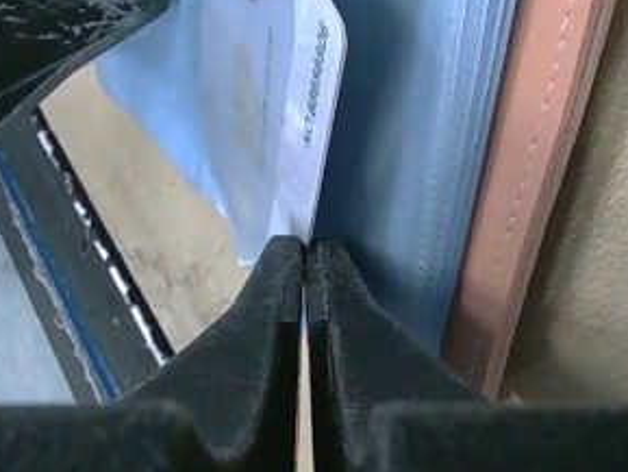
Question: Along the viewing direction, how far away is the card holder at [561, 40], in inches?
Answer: 3.9

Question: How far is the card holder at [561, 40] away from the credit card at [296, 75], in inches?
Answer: 1.7

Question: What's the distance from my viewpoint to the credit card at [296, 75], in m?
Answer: 0.130

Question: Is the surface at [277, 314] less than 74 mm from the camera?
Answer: no

